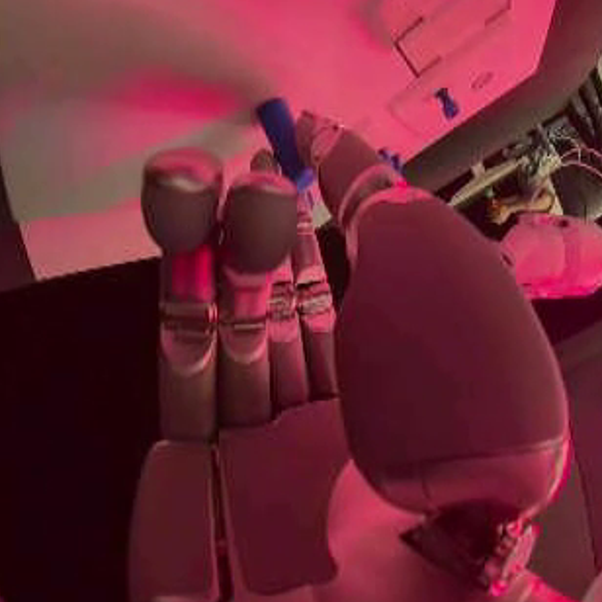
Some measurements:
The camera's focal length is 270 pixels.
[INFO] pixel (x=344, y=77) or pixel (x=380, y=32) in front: Pixel (x=380, y=32)
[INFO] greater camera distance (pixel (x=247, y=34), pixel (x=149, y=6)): Pixel (x=247, y=34)
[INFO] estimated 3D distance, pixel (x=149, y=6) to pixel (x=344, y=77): 0.106 m
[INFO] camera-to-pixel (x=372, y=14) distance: 0.087 m
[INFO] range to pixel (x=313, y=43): 0.096 m
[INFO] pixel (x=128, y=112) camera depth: 0.089 m
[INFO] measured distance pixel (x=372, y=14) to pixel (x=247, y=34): 0.060 m
